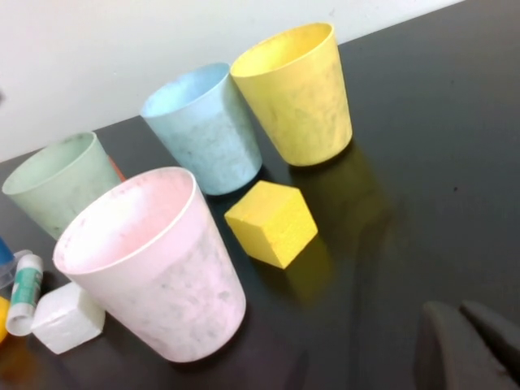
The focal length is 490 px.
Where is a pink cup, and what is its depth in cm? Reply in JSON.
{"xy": [153, 264], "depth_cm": 21.3}
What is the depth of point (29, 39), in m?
0.648
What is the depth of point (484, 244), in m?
0.253
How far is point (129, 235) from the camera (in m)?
0.280
